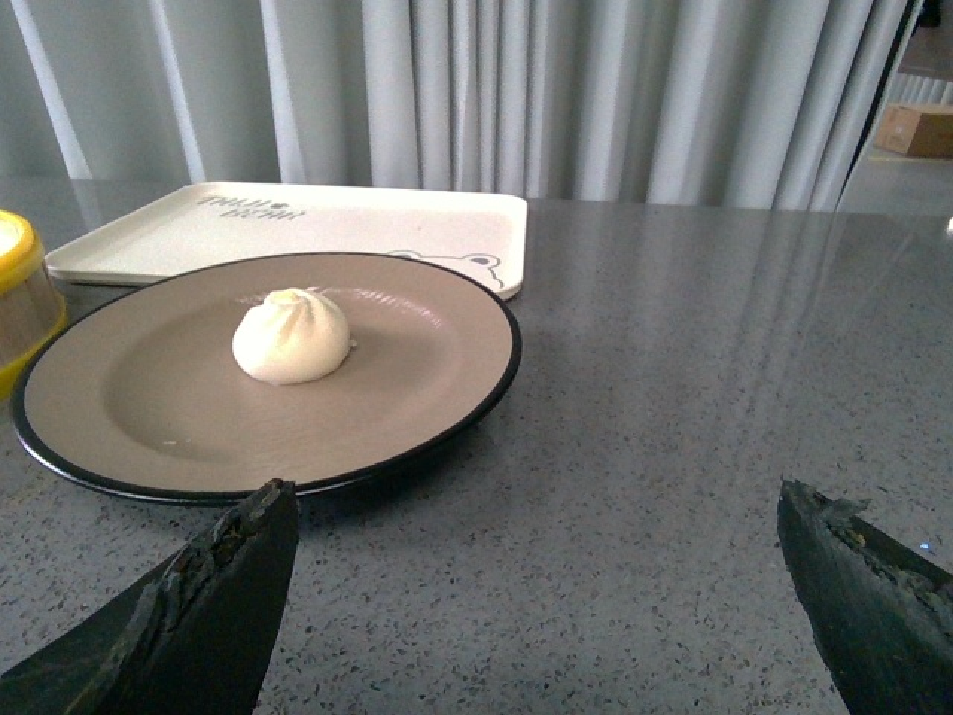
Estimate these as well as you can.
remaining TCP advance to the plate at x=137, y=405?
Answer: About 0.151 metres
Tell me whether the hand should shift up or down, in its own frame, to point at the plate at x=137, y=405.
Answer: Down
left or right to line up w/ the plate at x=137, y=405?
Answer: Left
